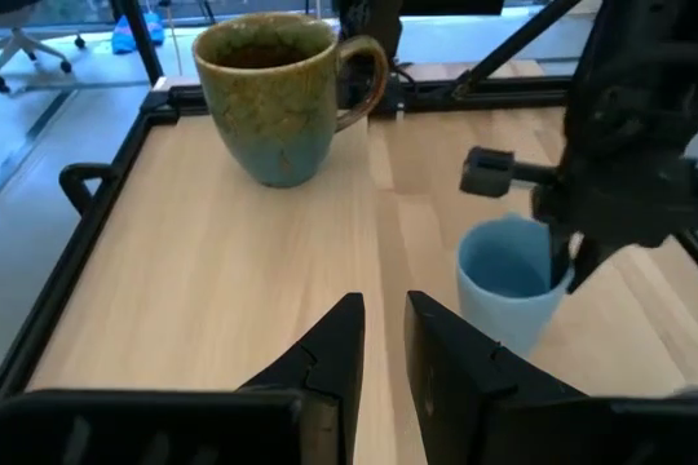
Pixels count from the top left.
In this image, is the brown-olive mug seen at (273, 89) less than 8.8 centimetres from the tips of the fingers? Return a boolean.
False
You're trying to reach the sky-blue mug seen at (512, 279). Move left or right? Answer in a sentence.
Horizontally, the sky-blue mug seen at (512, 279) is offset from the gripper to the right.
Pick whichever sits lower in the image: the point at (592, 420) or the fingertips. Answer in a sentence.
In the image, the point at (592, 420) appears lower than the fingertips.
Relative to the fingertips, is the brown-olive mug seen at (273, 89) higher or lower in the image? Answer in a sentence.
In the image, the brown-olive mug seen at (273, 89) appears higher than the fingertips.
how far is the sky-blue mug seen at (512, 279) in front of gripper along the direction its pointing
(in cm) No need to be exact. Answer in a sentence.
In the gripper's forward direction, the gap from the tips to the sky-blue mug seen at (512, 279) measures 25 centimetres.
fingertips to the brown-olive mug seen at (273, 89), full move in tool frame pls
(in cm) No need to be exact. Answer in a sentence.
Using the gripper's own axes, the move from the fingertips to the brown-olive mug seen at (273, 89) is 6 centimetres to the left, 5 centimetres up and 20 centimetres forward.
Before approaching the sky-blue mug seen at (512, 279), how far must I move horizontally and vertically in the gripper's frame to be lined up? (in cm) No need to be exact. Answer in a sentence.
The sideways and vertical offset from the gripper's axis to the sky-blue mug seen at (512, 279) is 14 centimetres to the right and 11 centimetres down.
